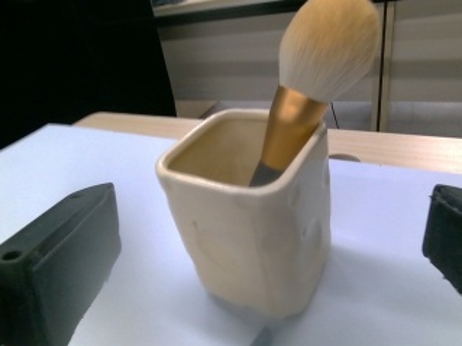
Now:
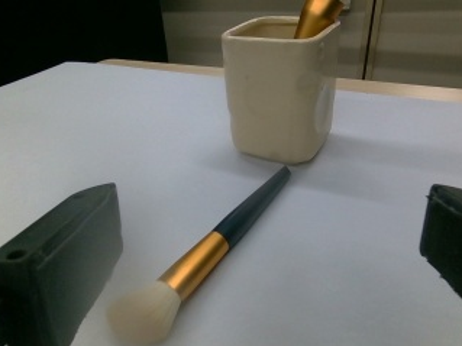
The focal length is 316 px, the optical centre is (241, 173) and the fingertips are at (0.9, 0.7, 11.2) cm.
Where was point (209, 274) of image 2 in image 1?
out of view
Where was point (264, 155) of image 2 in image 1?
[239, 305]
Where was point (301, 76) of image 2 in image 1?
[267, 235]
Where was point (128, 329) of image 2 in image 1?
out of view
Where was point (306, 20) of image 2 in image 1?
[275, 132]
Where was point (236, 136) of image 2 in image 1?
[202, 277]
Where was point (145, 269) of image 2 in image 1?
out of view
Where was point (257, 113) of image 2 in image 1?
[218, 263]
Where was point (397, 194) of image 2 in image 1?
out of view
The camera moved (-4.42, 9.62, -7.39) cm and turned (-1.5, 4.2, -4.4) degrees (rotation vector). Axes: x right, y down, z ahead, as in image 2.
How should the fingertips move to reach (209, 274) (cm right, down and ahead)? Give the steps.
In image 1: out of view, so can't triangulate
Depth by eye ≈ 19.3 cm
Right of the camera = (x - centre x) * depth / focal length = (209 - 241) * 19.3 / 316 = -2.0 cm
Down from the camera = (y - centre y) * depth / focal length = (274 - 173) * 19.3 / 316 = 6.2 cm
From the fingertips = (right, down, depth) - fingertips = (-2.0, 6.2, 19.3) - (0.9, 0.7, 11.2) = (-2.9, 5.5, 8.1) cm
Would the fingertips close on that exact spot? no
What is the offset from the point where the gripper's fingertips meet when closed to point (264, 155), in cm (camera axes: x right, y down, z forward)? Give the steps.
In image 1: (239, 305)
Lens distortion: small
Corrected for the turn = (239, 305) rotated by (1.5, -4.2, 4.4) degrees = (206, 295)
Parallax in y = 295 - 155 = 140 px
Pixels from centre = 295 - 173 = 122 px
Depth = (focal length * move down - pixels from centre * move ahead) / parallax = (316 * 9.62 - 122 * (-7.39)) / 140 = (3039.92 - (-901.58)) / 140 = 3941.5 / 140 = 28.2 cm
Right of the camera = (x - centre x) * depth / focal length = (264 - 241) * 28.2 / 316 = 2.1 cm
Down from the camera = (y - centre y) * depth / focal length = (155 - 173) * 28.2 / 316 = -1.6 cm
From the fingertips = (right, down, depth) - fingertips = (2.1, -1.6, 28.2) - (0.9, 0.7, 11.2) = (1.2, -2.3, 17.0) cm
Would the fingertips close on that exact spot? no
